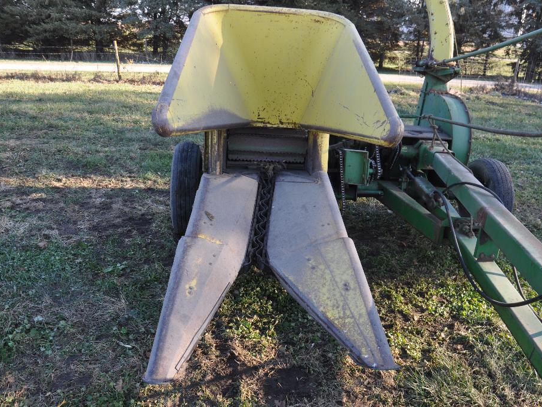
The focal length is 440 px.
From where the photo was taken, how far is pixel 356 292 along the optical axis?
2.14m

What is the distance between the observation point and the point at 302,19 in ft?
10.1

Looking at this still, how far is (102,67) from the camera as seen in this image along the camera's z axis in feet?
59.1

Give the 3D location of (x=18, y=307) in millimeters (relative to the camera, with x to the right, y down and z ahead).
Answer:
(-1566, 645, 2770)

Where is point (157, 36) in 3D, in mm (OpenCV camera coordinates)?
(-7548, -11114, 29381)

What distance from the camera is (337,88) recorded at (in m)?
2.88

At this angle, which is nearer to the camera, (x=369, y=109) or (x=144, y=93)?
(x=369, y=109)

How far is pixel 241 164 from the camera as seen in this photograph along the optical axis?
3169 mm

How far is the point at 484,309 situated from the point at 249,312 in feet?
5.18

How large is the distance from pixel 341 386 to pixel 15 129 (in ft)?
22.3

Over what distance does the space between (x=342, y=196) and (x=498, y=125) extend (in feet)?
23.7

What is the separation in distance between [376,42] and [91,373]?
93.0 feet

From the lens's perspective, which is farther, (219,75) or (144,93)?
(144,93)

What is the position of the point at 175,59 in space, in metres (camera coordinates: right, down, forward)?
(-0.55, -0.83, 2.56)

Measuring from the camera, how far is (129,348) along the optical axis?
2.47 meters

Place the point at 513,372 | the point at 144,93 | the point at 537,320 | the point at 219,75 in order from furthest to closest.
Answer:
the point at 144,93
the point at 219,75
the point at 513,372
the point at 537,320

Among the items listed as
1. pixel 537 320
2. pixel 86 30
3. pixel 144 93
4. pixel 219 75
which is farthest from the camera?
pixel 86 30

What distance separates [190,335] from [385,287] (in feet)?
5.54

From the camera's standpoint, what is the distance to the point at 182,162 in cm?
347

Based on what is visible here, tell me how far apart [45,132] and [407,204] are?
5.90m

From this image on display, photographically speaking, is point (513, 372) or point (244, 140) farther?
point (244, 140)

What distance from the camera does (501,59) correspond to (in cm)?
2555

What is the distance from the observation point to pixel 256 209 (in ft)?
9.23
